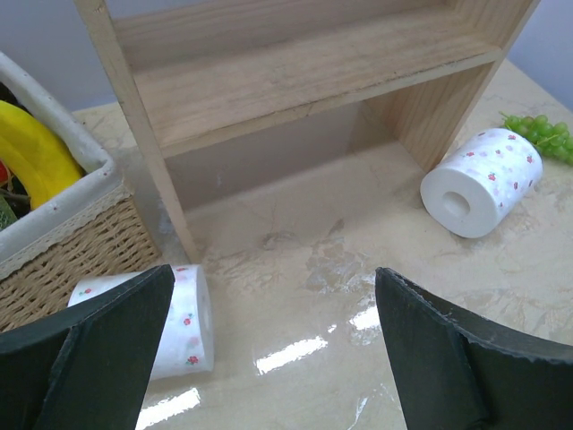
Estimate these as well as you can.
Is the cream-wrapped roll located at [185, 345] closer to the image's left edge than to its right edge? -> Yes.
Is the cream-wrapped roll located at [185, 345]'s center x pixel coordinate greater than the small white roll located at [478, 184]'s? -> No.
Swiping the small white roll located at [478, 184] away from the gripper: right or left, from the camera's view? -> Right.
